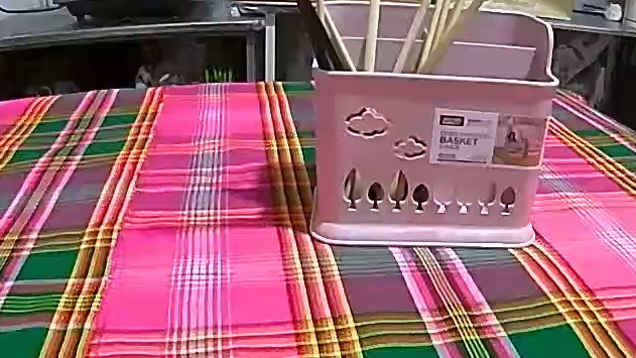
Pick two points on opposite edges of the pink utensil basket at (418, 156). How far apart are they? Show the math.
True size ≈ 13.9 cm
Opposite edges: (316, 122), (547, 126)
Apparent size = √((547 − 316)² + (126 − 122)²) = 231 px
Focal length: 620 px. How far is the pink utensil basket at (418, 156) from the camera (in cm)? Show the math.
Depth = focal length × true size / apparent size = 620 × 13.9 / 231 = 37.3 cm
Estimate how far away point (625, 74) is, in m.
1.665
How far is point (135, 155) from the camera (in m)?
0.495
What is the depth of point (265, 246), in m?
0.378
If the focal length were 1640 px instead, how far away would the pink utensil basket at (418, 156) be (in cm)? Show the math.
Depth = focal length × true size / apparent size = 1640 × 13.9 / 231 = 98.7 cm
